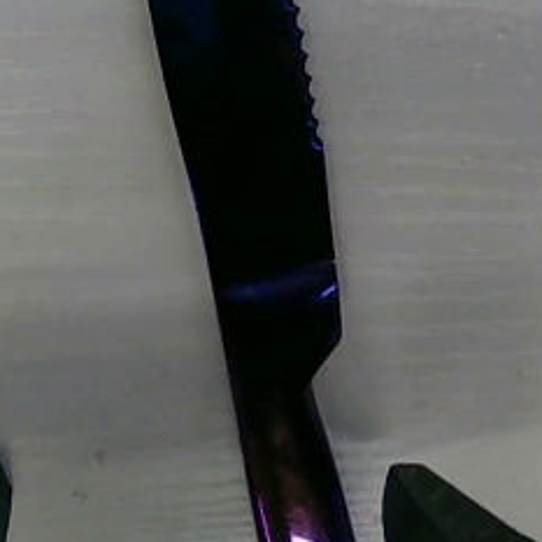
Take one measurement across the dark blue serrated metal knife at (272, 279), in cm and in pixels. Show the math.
Actual size ≈ 1.8 cm
Edge pixels: (214, 291), (334, 267)
Size in the image = √((334 − 214)² + (291 − 267)²) = 122 px
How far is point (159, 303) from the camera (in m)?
0.138
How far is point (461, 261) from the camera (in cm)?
14.1
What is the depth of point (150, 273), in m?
0.135
